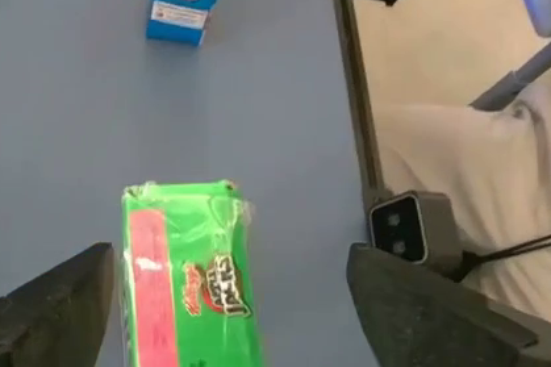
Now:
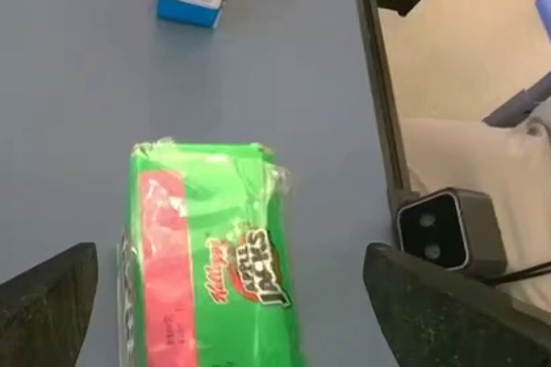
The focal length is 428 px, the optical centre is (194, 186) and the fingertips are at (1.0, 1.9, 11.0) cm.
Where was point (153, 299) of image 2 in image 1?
[141, 314]
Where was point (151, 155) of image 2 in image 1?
[138, 197]
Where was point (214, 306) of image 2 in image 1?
[190, 317]
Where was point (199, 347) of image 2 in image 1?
[179, 350]
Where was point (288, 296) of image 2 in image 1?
[249, 308]
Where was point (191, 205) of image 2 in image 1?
[170, 238]
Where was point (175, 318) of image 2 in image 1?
[159, 329]
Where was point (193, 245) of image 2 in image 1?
[173, 269]
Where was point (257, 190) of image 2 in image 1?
[224, 222]
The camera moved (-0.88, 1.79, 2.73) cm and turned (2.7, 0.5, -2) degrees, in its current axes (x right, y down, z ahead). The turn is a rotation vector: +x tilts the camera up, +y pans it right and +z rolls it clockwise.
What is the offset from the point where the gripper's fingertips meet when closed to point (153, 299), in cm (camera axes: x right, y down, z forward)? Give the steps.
Match in image 1: (141, 314)
Lens distortion: small
With the camera's turn undone = (141, 314) rotated by (-2.7, -0.5, 2) degrees = (131, 334)
Parallax in y = 334 − 299 = 35 px
Pixels from centre = 334 − 186 = 148 px
Depth = (focal length × move down − pixels from centre × move ahead) ÷ parallax = (428 × 1.79 − 148 × 2.73) ÷ 35 = (766.12 − 404.04) ÷ 35 = 362.08 ÷ 35 = 10.3 cm
Right of the camera = (x − centre x) × depth ÷ focal length = (153 − 194) × 10.3 ÷ 428 = -1.0 cm
Down from the camera = (y − centre y) × depth ÷ focal length = (299 − 186) × 10.3 ÷ 428 = 2.7 cm
From the fingertips = (right, down, depth) − fingertips = (-1.0, 2.7, 10.3) − (1.0, 1.9, 11.0) = (-2.0, 0.8, -0.7) cm
Between the fingers? maybe
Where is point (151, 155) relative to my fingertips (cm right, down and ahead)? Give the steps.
Match in image 1: (138, 197)
Lens distortion: small
With the camera's turn undone = (138, 197) rotated by (-2.7, -0.5, 2) degrees = (133, 215)
Parallax in y = 215 − 155 = 60 px
Pixels from centre = 215 − 186 = 29 px
Depth = (focal length × move down − pixels from centre × move ahead) ÷ parallax = (428 × 1.79 − 29 × 2.73) ÷ 60 = (766.12 − 79.17) ÷ 60 = 686.95 ÷ 60 = 11.4 cm
Right of the camera = (x − centre x) × depth ÷ focal length = (151 − 194) × 11.4 ÷ 428 = -1.1 cm
Down from the camera = (y − centre y) × depth ÷ focal length = (155 − 186) × 11.4 ÷ 428 = -0.8 cm
From the fingertips = (right, down, depth) − fingertips = (-1.1, -0.8, 11.4) − (1.0, 1.9, 11.0) = (-2.1, -2.7, 0.4) cm
Between the fingers? no
